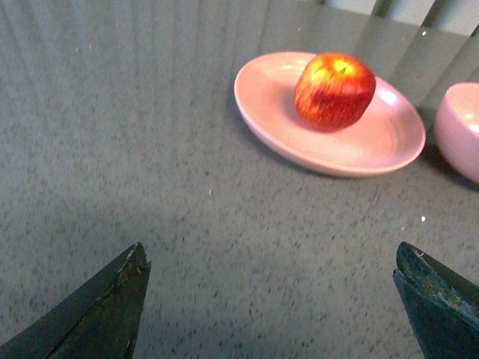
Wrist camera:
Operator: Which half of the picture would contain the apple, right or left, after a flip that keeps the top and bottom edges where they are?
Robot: left
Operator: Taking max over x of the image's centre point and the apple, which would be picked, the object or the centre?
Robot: the object
